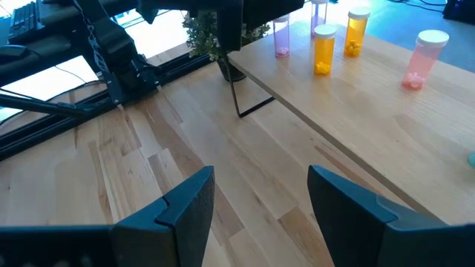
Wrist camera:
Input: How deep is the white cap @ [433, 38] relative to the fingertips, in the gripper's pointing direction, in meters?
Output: I'd say 0.166 meters.
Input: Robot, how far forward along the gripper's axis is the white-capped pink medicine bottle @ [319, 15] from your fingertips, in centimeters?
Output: Roughly 32.8 centimeters ahead of the tips.
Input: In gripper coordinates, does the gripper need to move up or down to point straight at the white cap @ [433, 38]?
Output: To aim directly at the white cap @ [433, 38], the end effector must shift, in its own frame, up.
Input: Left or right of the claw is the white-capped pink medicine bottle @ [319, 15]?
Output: It's right for the white-capped pink medicine bottle @ [319, 15].
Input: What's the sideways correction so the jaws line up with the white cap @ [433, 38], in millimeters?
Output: That's 183 millimeters to the right.
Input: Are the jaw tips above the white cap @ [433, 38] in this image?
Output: No.
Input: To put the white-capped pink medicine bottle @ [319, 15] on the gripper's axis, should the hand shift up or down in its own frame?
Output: For pointing at the white-capped pink medicine bottle @ [319, 15], the required vertical shift in gripper coordinates is up.
